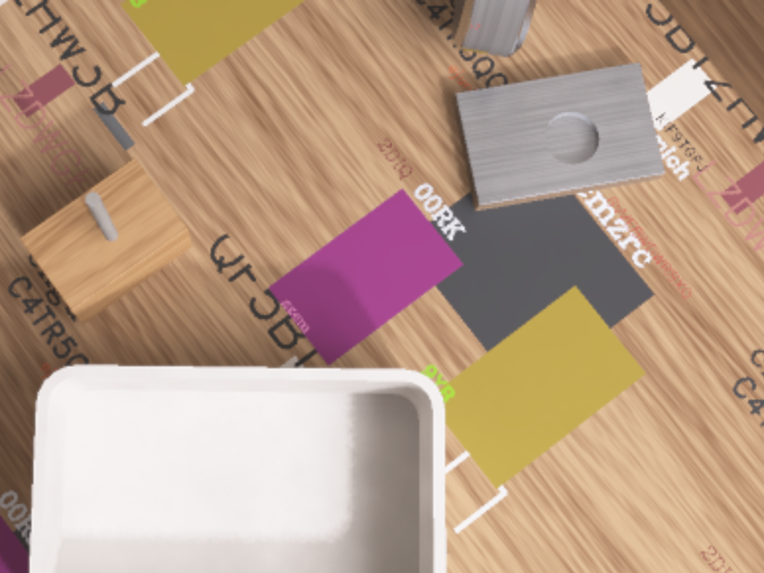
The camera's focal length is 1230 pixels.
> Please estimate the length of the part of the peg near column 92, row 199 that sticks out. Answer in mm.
68 mm
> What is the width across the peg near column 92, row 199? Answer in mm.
7 mm
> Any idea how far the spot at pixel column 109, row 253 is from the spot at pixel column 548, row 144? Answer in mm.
247 mm
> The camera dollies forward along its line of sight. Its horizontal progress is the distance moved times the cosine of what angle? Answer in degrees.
77 degrees
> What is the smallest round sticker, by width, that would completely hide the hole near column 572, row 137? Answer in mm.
30 mm
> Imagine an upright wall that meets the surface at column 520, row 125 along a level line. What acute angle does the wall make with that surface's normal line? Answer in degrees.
0 degrees
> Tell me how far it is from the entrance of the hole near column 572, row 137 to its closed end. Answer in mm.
6 mm
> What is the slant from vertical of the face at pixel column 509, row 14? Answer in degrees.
35 degrees
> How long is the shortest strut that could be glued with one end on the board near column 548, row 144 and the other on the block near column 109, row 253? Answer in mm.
156 mm
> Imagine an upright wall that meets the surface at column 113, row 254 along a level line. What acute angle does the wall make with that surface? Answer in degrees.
90 degrees
